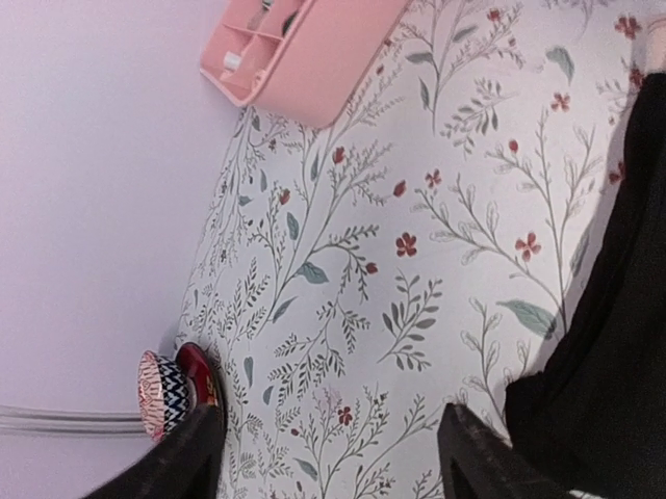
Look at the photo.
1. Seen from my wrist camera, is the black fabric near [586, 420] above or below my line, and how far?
2.8 centimetres down
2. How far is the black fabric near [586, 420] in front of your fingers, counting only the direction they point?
About 0.6 centimetres
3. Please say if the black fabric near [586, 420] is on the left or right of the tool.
Right
